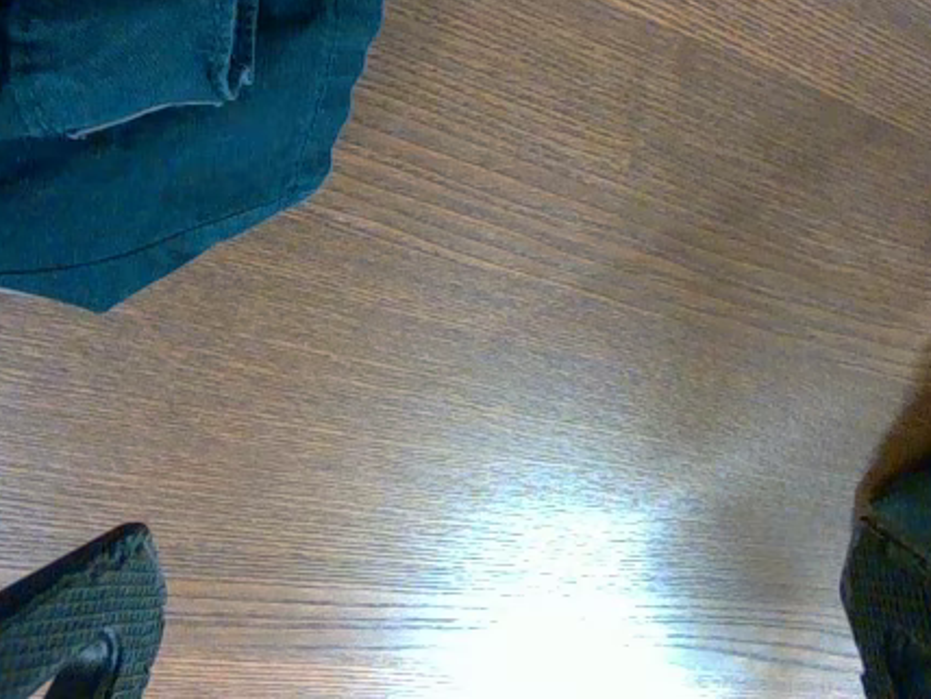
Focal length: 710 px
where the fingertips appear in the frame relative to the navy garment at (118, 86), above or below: Below.
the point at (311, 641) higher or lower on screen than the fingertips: Lower.
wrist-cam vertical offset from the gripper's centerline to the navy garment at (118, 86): 5.3 centimeters up.
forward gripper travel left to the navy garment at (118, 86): 5.7 centimeters.
